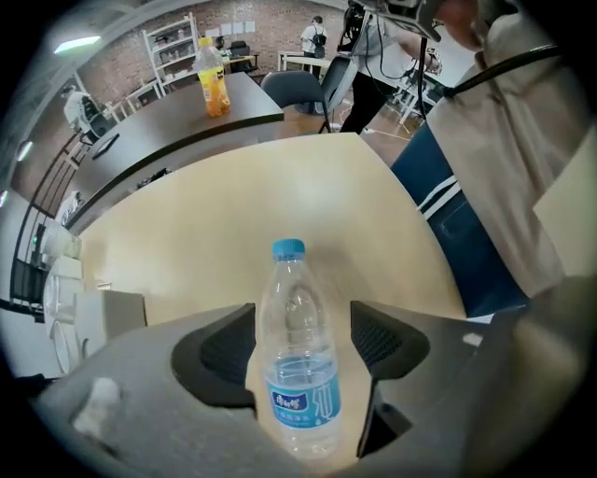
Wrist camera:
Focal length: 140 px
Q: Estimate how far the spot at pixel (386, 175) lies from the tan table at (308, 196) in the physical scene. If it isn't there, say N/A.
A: roughly 0.179 m
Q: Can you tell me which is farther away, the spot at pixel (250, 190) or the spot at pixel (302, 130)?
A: the spot at pixel (302, 130)
